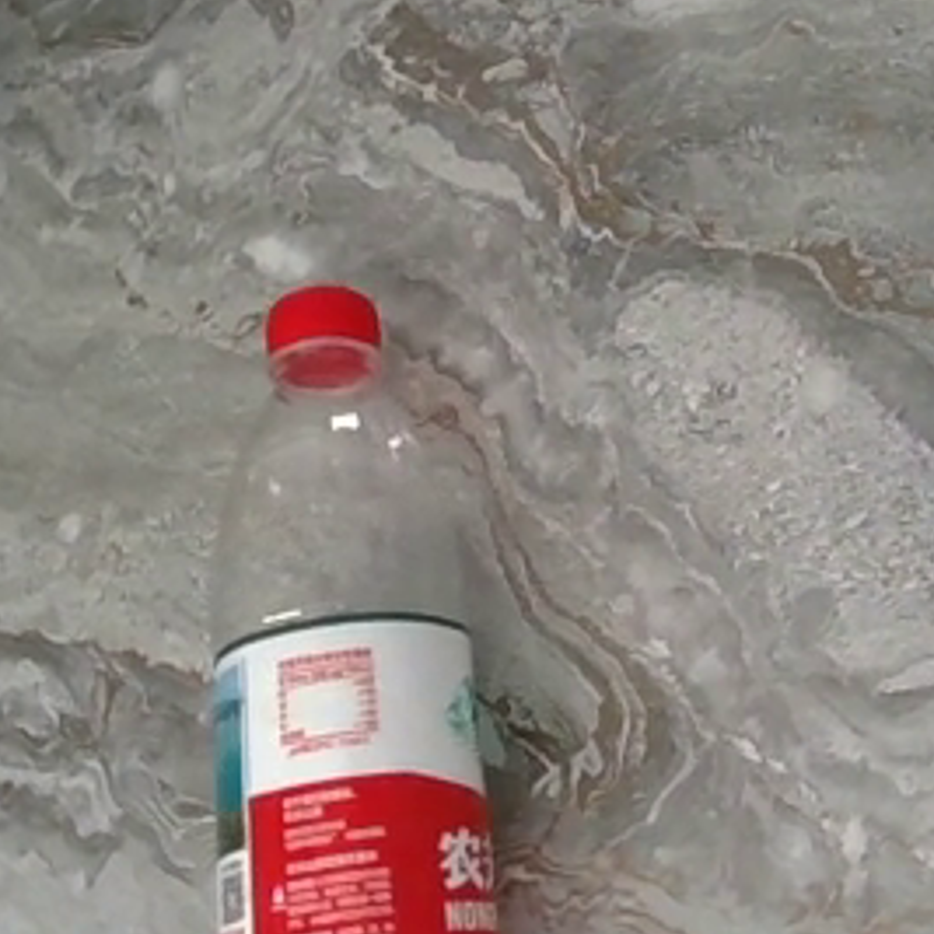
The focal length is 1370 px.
Any idea how wide the red cap is? Answer in inches. -> 1.2
ok so the red-labelled bottle and the red cap, which one is further away from the camera in this shot -> red cap
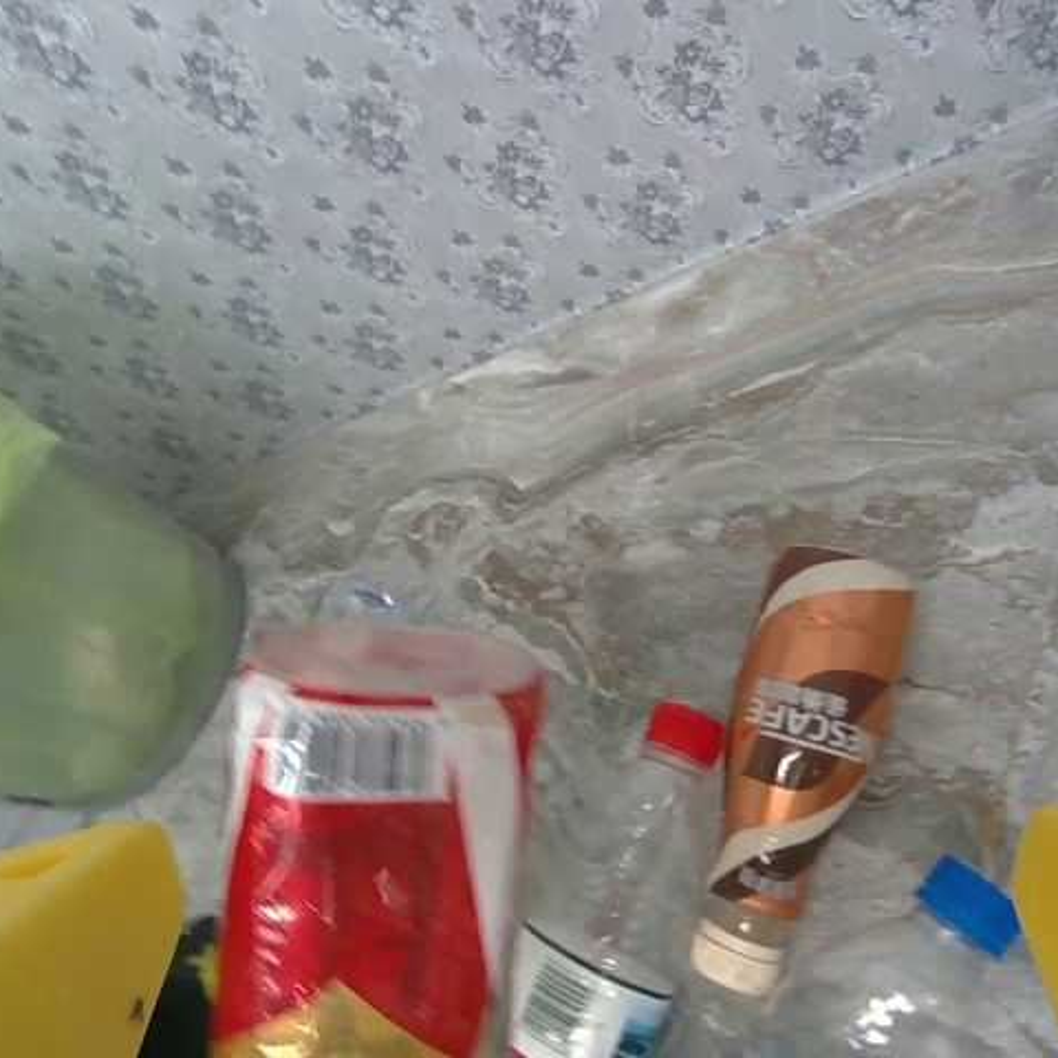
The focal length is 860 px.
Any idea how wide the brown Nescafe bottle seen at (821, 666) is? Answer in inches. -> 1.9
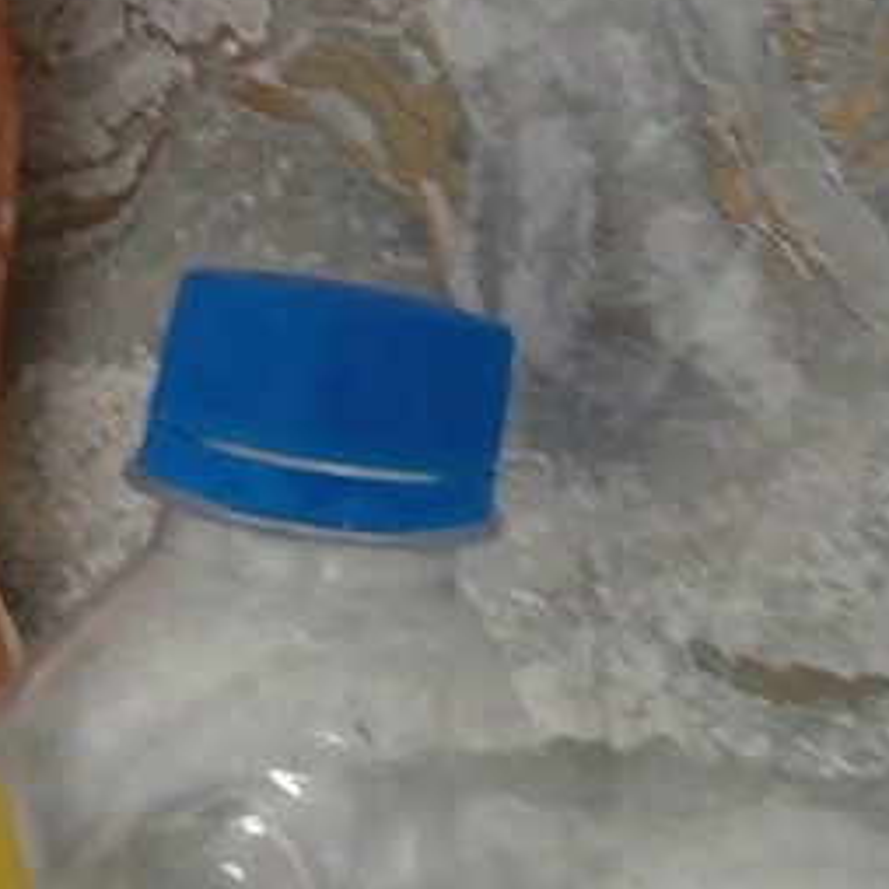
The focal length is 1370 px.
Any idea how wide the blue cap is? Answer in inches. -> 0.7
